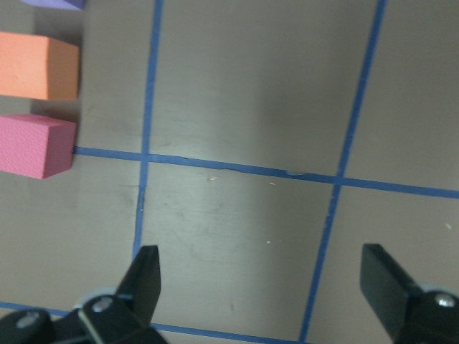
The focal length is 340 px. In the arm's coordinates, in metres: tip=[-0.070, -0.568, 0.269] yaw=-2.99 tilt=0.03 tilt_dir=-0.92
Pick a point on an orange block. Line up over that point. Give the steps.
Orange block: pixel (39, 64)
Going straight down, the gripper lands at: (252, 165)
Offset right in the picture ≈ -0.213 m
Offset up in the picture ≈ 0.115 m
Picture right, in the arm's axes = (cos(yaw), sin(yaw)) = (cos(-2.99), sin(-2.99)) = (-0.989, -0.151)
Picture up, in the arm's axes = (-sin(yaw), cos(yaw)) = (0.151, -0.989)
Move = offset right · picture right + offset up · picture up = -0.213 · (-0.989, -0.151) + 0.115 · (0.151, -0.989) = (0.228, -0.082) m
New position = tip + move = (-0.070, -0.568) + (0.228, -0.082) = (0.158, -0.650) m
Length of the move = √(0.228² + (-0.082)²) = 0.242 m
Lined up already (within 0.02 m)? 0.242 ≥ 0.02, so no
